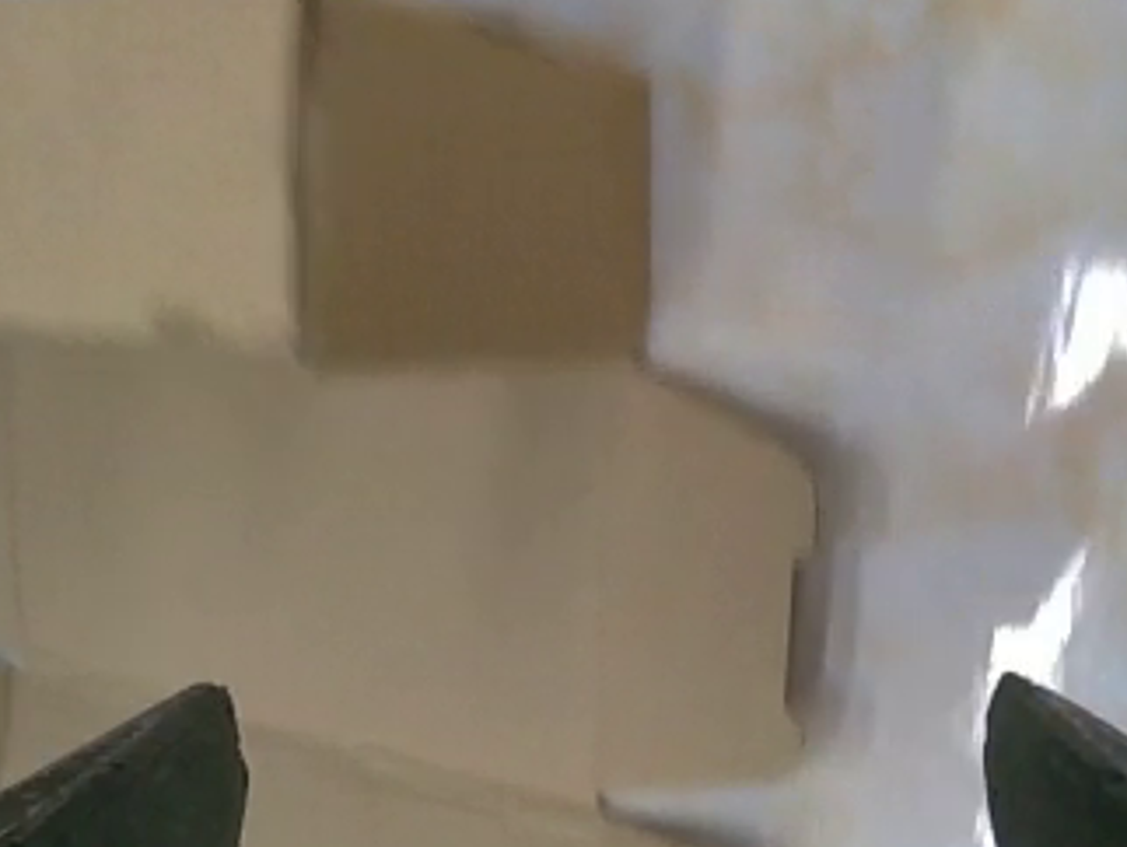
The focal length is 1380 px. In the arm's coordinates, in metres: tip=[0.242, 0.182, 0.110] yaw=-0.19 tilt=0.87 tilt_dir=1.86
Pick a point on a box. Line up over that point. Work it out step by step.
Box: at (477, 575)
Going straight down, the gripper lands at: (906, 571)
Gap right in the image ≈ -0.089 m
Gap up in the image ≈ -0.008 m
Image right, in the arm's axes = (cos(yaw), sin(yaw)) = (cos(-0.19), sin(-0.19)) = (0.982, -0.189)
Image up, in the arm's axes = (-sin(yaw), cos(yaw)) = (0.189, 0.982)
Move = gap right × image right + gap up × image up = -0.089 × (0.982, -0.189) + (-0.008) × (0.189, 0.982) = (-0.089, 0.009) m
New position = tip + move = (0.242, 0.182) + (-0.089, 0.009) = (0.153, 0.191) m
Distance to move = √((-0.089)² + 0.009²) = 0.089 m
Lined up before moving (within 0.02 m)? 0.089 ≥ 0.02, so no
